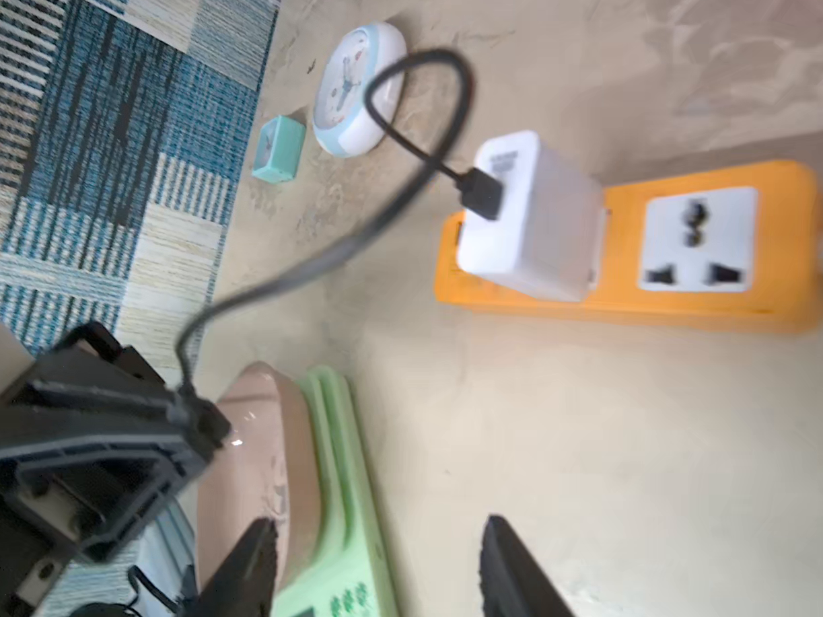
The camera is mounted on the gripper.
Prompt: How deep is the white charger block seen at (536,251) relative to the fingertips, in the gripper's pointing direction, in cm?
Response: ~9.3 cm

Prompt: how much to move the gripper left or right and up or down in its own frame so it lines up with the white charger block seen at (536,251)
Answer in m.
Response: right 0.057 m, up 0.026 m

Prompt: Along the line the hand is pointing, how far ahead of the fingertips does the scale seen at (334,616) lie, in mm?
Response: ~108 mm

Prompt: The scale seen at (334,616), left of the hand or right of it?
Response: left

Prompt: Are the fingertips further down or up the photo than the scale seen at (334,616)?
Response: up

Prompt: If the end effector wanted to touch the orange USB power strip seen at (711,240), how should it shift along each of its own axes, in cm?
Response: right 11.6 cm, up 3.2 cm, forward 8.9 cm

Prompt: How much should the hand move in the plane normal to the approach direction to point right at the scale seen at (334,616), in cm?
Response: left 2.9 cm, down 21.0 cm

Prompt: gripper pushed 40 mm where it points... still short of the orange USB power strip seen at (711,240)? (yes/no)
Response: yes

